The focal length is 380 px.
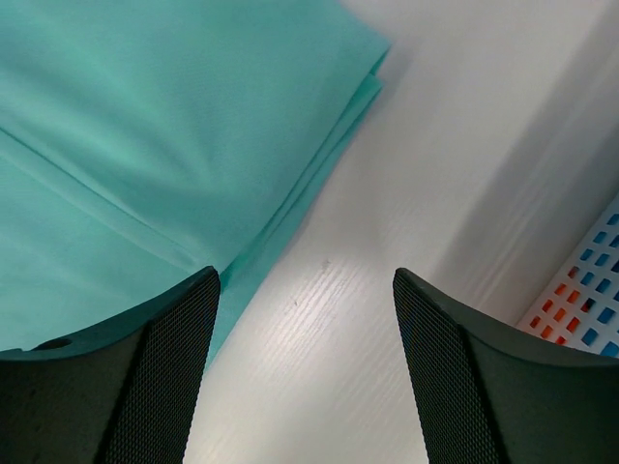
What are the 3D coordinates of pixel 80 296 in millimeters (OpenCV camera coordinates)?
(-129, 36, 211)

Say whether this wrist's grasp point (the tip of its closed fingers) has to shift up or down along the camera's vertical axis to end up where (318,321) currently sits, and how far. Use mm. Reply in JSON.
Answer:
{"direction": "down", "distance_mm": 33}

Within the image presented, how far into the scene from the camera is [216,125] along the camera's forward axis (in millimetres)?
190

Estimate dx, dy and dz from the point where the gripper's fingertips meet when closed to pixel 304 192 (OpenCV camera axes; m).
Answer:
(-0.001, -0.038, 0.049)

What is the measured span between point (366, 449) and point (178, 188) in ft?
0.640

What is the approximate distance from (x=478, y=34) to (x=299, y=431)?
243 millimetres

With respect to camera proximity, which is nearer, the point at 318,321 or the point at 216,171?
the point at 216,171

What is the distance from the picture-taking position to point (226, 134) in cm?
19.2

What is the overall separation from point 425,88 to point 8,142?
0.213 meters

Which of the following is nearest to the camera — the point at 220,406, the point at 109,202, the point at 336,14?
the point at 336,14

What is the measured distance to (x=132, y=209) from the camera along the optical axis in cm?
19.9

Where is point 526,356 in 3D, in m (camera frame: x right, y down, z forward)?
(0.038, 0.022, 0.066)

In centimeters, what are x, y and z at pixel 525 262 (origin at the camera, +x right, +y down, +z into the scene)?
(12.0, 1.7, 20.9)

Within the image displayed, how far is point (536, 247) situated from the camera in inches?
8.16

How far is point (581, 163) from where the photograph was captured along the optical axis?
0.197m

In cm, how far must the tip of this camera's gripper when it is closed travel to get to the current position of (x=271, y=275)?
6.4

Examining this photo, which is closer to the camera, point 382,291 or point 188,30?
point 188,30

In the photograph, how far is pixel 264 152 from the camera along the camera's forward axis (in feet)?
0.634

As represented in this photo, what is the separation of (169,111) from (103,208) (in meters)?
0.063

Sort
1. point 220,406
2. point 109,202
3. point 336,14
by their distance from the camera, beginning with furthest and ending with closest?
1. point 220,406
2. point 109,202
3. point 336,14

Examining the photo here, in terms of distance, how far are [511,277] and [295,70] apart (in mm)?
162

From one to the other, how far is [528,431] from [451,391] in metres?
0.030

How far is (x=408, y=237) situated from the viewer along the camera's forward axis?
20.5cm

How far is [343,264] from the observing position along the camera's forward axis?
0.209m

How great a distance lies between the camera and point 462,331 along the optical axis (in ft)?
0.281

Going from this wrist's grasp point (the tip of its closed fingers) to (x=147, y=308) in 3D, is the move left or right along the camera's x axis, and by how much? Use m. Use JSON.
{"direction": "left", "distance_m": 0.041}
